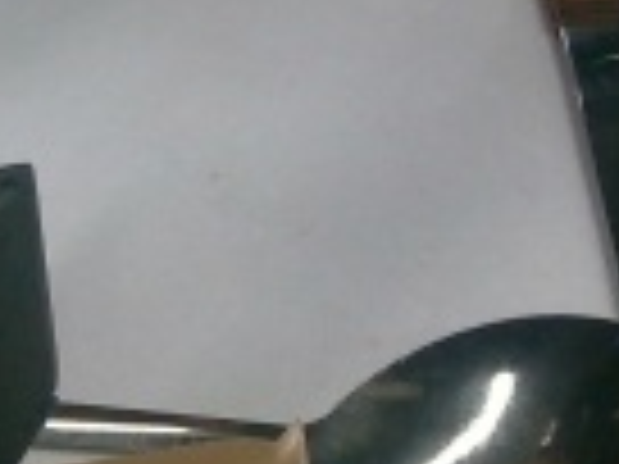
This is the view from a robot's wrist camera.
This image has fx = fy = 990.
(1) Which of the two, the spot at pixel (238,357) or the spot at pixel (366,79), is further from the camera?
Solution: The spot at pixel (366,79) is the farther one.
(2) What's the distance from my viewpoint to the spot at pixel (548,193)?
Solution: It's 161 mm away.
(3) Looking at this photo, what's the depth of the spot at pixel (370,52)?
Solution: The spot at pixel (370,52) sits about 179 mm away.
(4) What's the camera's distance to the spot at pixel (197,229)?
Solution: Close to 159 mm.
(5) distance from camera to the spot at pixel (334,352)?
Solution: Depth: 147 mm.
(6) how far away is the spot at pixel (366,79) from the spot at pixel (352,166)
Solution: 20 mm or so.
